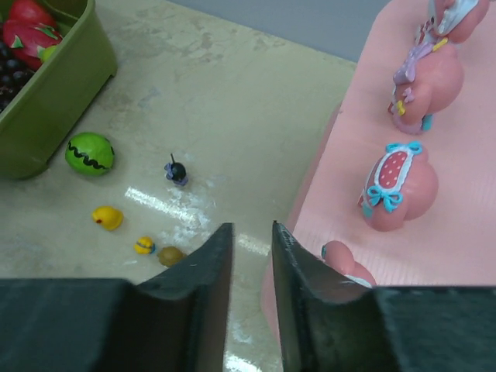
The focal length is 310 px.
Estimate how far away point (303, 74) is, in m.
0.679
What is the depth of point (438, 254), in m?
0.203
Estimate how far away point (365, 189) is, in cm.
18.2
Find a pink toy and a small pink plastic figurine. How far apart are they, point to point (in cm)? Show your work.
Pink toy: at (428, 80), depth ≈ 18.6 cm
Small pink plastic figurine: at (400, 190), depth ≈ 16.3 cm
Difference in the image plane ≈ 7.3 cm
Depth difference = 18.6 − 16.3 = 2.3 cm
Total distance = √(difference in the image plane² + depth difference²) = √(7.3² + 2.3²) = 7.7 cm
